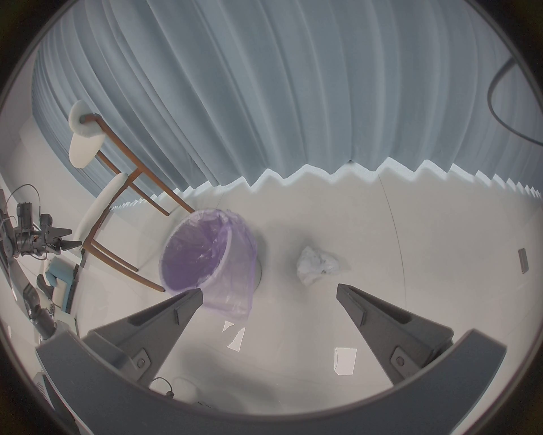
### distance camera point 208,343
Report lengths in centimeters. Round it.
approximately 38 cm

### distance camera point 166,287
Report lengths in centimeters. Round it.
approximately 26 cm

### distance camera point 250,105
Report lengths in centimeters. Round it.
approximately 47 cm

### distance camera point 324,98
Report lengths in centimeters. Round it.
approximately 36 cm

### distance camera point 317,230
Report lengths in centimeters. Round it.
approximately 50 cm

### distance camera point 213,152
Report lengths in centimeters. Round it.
approximately 66 cm

